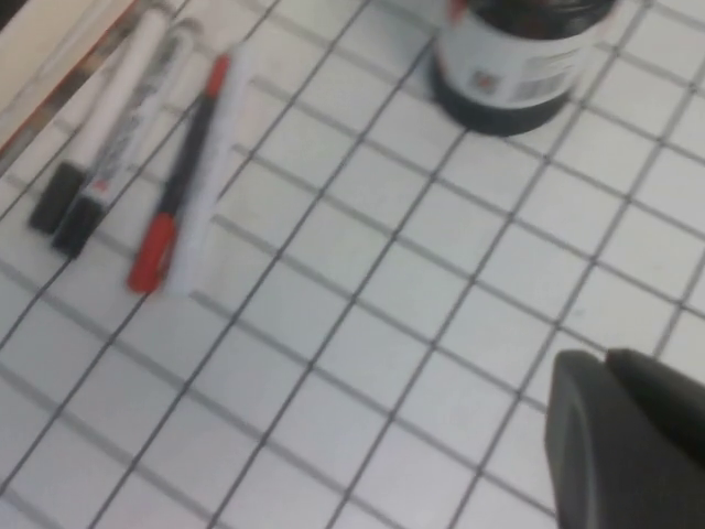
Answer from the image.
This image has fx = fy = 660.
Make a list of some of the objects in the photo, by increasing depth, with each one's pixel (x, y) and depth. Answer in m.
dark bottle: [501, 67]; 0.322 m
black and red marker: [147, 272]; 0.346 m
white marker: [195, 219]; 0.360 m
white marker: [110, 174]; 0.366 m
white marker: [69, 177]; 0.366 m
cardboard box: [46, 42]; 0.374 m

